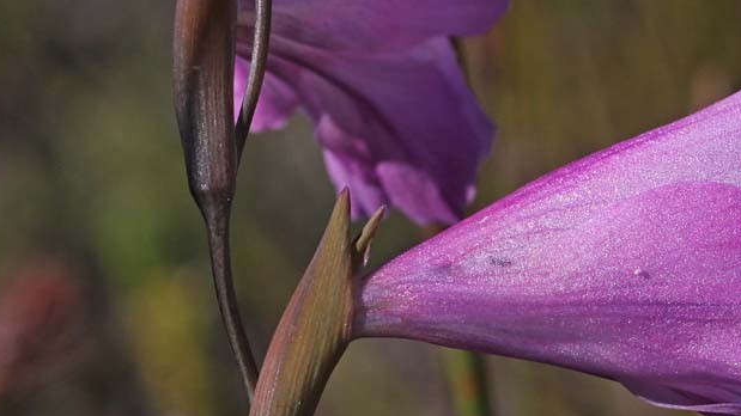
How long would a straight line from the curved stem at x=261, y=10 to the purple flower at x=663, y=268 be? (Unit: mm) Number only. 33
